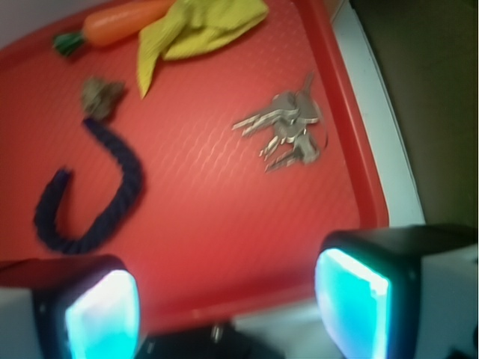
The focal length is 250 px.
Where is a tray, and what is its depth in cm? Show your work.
Position in the image: (218, 242)
Edge pixels: (182, 60), (199, 324)
Apparent size = √((199 − 182)² + (324 − 60)²) = 265 px
Real size ≈ 23.3 cm
Depth = focal length × real size ÷ apparent size = 250 × 23.3 ÷ 265 = 22.0 cm
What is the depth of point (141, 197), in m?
0.217
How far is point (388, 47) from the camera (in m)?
0.204
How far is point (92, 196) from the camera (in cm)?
21.9
